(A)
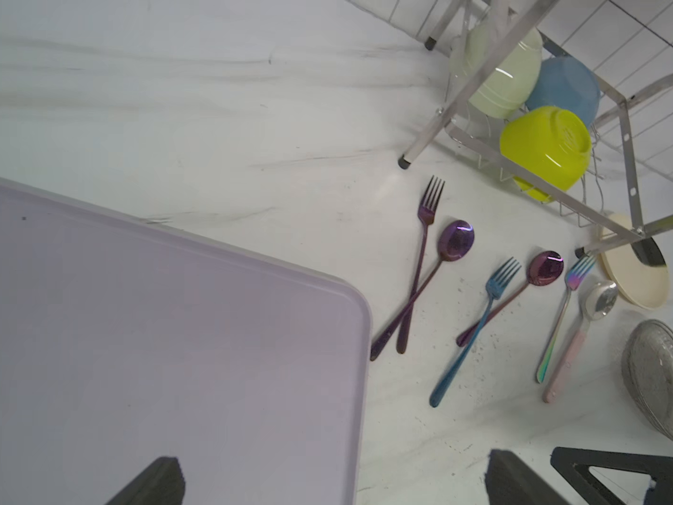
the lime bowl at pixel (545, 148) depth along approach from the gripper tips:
33.0 centimetres
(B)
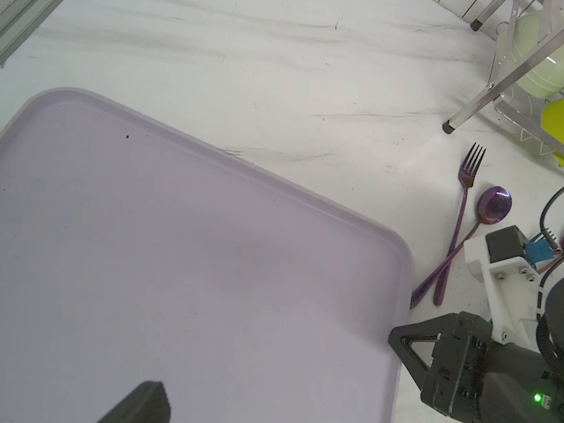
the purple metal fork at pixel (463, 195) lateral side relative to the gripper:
Right
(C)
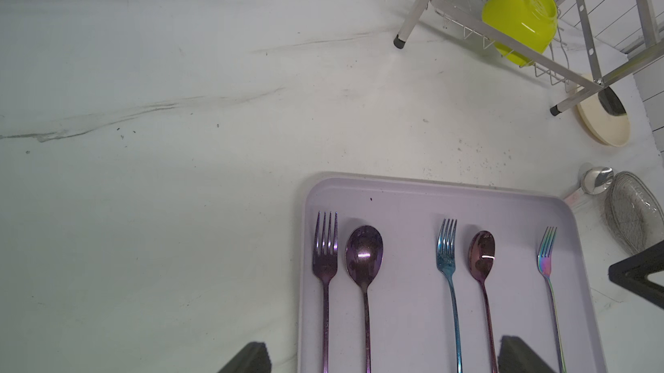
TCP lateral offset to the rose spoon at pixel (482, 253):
13.5 centimetres to the right
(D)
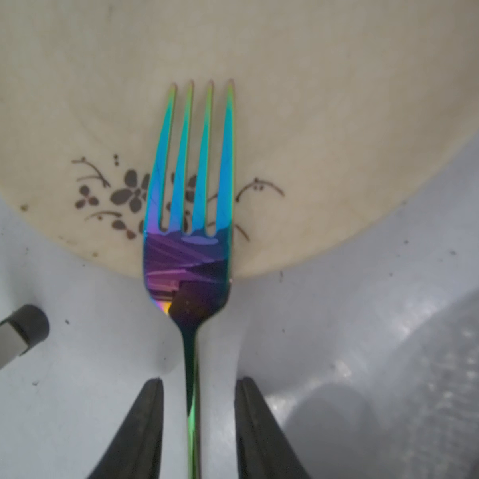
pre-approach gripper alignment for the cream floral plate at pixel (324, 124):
3.6 centimetres to the right and 8.1 centimetres up
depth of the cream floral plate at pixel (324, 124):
8.0 centimetres
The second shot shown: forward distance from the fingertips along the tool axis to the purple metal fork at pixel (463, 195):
31.6 centimetres
